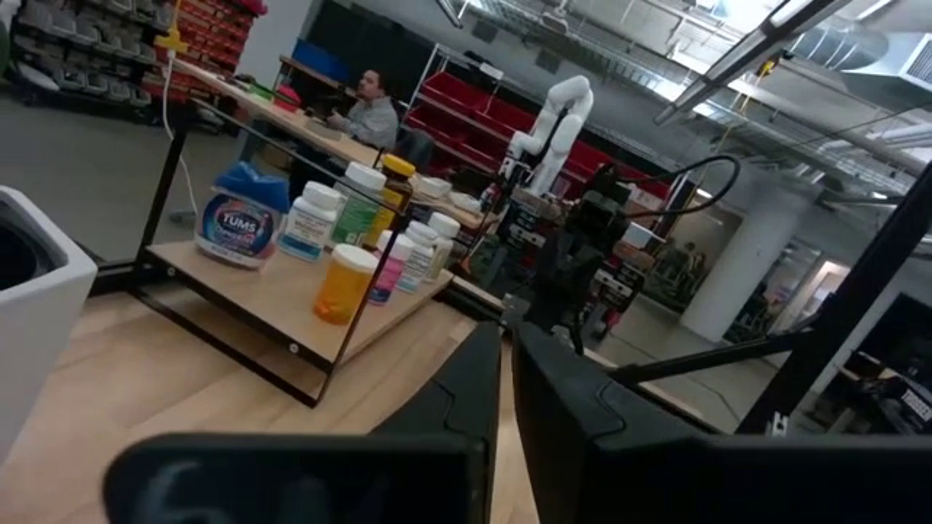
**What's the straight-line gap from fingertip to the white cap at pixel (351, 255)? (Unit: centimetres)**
33.8 cm

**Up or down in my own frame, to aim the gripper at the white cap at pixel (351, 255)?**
down

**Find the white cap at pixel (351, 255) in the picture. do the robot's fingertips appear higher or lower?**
lower

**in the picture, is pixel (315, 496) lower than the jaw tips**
yes

